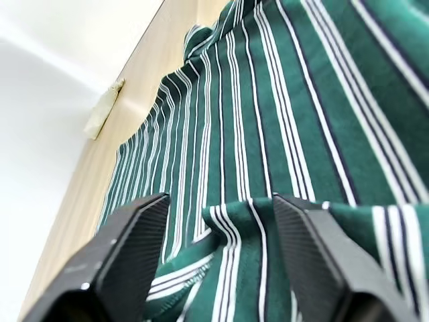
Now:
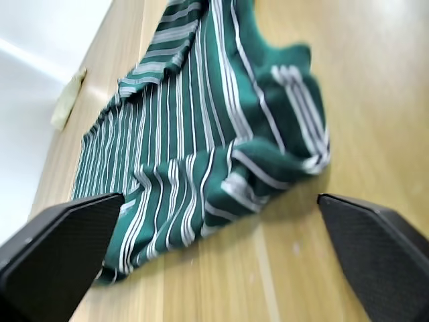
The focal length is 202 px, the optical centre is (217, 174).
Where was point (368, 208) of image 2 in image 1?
on the gripper
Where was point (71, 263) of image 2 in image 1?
on the gripper
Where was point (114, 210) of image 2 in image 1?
on the gripper
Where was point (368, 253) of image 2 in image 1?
on the gripper
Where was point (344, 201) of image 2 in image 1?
on the gripper
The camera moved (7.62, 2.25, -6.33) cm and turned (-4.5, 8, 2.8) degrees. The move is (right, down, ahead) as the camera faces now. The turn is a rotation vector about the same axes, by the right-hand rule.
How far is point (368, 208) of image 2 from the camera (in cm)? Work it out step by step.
Match in image 1: it moves with the camera, so can't triangulate
Depth ≈ 6.4 cm
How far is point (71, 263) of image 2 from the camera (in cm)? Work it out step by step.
Match in image 1: it moves with the camera, so can't triangulate
Depth ≈ 6.2 cm
